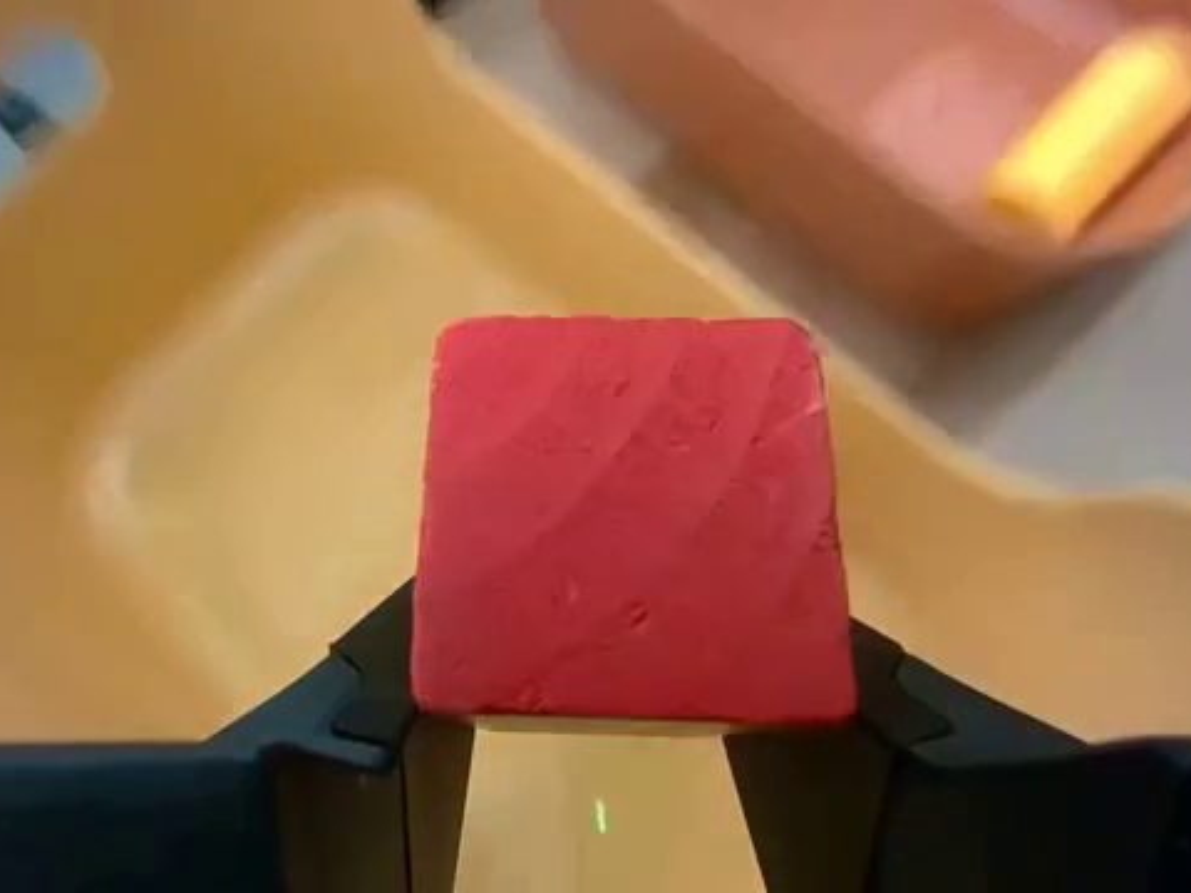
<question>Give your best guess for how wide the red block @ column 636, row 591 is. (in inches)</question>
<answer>1.4in</answer>
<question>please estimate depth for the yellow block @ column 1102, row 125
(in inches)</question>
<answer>8.1in</answer>
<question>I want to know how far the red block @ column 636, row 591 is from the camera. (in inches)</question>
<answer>2.6in</answer>
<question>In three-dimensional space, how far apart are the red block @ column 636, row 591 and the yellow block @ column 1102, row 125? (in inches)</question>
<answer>8.7in</answer>
